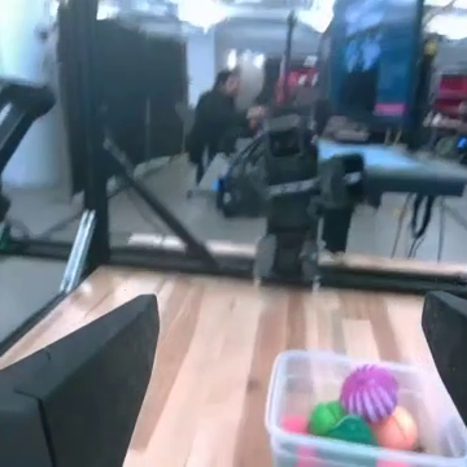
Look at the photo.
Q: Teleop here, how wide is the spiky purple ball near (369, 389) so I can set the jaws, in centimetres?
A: roughly 5.6 cm
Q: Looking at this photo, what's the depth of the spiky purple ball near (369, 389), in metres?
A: The camera is 0.387 m from the spiky purple ball near (369, 389).
